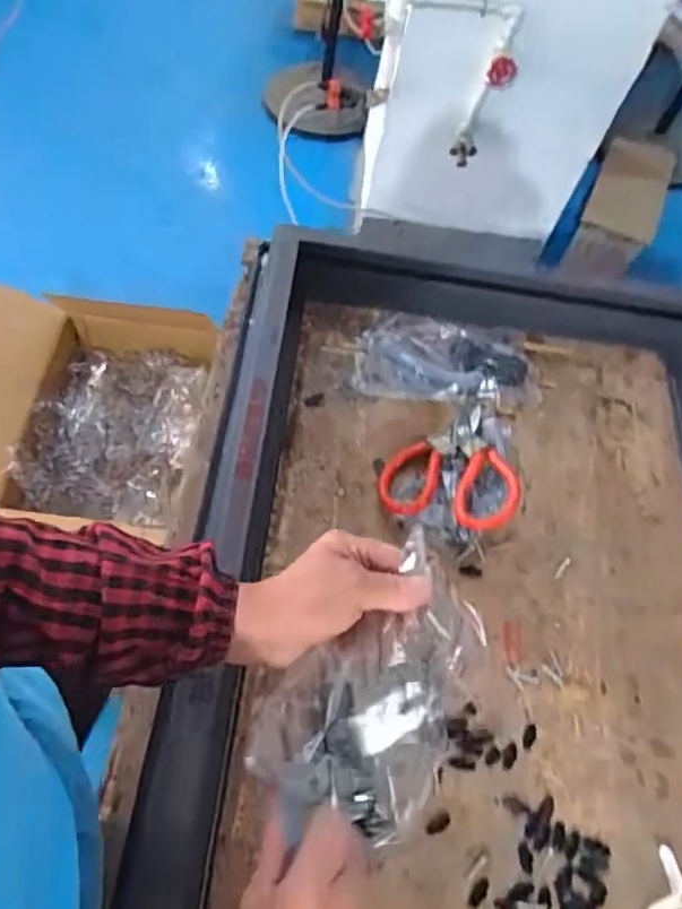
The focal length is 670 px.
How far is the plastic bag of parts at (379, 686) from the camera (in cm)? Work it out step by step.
Edges: (479, 616), (285, 831)
Real span ≈ 18.3 cm
Span in pixels = √((479 - 285)² + (831 - 616)²) = 290 px
Depth = focal length · real span / span in pixels = 670 · 18.3 / 290 = 42.3 cm
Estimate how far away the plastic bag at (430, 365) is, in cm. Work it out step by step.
Edges: (354, 351), (529, 371)
Real span ≈ 20.2 cm
Span in pixels = √((529 - 354)² + (371 - 351)²) = 176 px
Depth = focal length · real span / span in pixels = 670 · 20.2 / 176 = 76.9 cm
